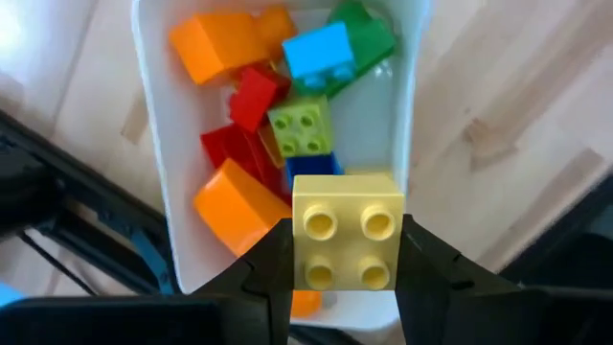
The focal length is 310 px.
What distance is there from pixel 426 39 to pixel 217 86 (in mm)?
147

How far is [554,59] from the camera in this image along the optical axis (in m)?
0.197

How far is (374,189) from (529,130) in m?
0.182

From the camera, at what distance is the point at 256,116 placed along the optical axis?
0.177 metres

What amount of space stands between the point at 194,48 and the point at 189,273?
131 millimetres

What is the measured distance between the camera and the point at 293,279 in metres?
0.092

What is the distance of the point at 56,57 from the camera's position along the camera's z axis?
0.247m

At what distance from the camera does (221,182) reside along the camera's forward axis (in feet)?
0.597

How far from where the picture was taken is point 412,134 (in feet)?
0.736

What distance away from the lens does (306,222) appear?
8.7cm

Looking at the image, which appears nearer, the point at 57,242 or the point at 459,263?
the point at 459,263

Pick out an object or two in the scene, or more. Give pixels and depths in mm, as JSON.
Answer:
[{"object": "pale yellow four-stud block", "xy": [346, 230], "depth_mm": 90}]

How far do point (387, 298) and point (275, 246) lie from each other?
12.1 centimetres

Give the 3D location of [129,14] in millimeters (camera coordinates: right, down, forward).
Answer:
(-133, -119, 227)

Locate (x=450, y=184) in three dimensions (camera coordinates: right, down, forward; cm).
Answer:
(10.6, 0.7, 23.1)

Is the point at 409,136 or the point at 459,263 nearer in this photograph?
the point at 459,263

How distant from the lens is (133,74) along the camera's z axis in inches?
9.50

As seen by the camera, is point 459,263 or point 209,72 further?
point 209,72
